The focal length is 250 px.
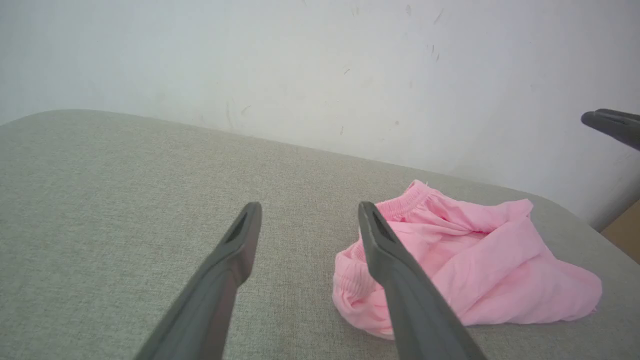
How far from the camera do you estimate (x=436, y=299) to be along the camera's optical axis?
0.064 meters

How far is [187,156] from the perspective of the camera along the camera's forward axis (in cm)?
31.7

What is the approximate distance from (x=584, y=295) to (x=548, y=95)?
1.796 feet

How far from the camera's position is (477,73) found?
51.9 cm

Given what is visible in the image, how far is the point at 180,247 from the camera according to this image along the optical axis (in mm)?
205

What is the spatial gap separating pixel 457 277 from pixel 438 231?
2.30 inches

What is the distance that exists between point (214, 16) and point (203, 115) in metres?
0.202

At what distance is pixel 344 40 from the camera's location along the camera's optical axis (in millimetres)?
477

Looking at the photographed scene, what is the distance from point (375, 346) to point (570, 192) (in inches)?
36.60

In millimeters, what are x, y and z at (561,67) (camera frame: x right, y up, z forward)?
(546, 281, 512)

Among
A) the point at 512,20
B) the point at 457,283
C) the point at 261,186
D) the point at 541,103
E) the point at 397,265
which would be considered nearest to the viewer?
the point at 397,265

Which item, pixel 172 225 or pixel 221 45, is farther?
pixel 221 45

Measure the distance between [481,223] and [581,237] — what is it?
0.955 feet

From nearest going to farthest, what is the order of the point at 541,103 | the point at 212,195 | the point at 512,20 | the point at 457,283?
the point at 457,283, the point at 212,195, the point at 512,20, the point at 541,103

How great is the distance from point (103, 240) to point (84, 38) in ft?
1.688

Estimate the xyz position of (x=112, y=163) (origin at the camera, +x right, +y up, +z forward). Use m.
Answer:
(-0.236, 0.034, 0.272)

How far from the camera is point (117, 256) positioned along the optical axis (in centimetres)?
18.6

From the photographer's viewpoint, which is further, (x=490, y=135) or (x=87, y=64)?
(x=490, y=135)

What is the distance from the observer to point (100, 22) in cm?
43.6

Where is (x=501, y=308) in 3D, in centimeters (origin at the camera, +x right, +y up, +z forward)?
(16.0, -10.2, 20.6)

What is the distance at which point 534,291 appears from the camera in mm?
212

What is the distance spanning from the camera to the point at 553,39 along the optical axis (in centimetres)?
48.1

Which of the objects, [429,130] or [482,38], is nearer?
[482,38]
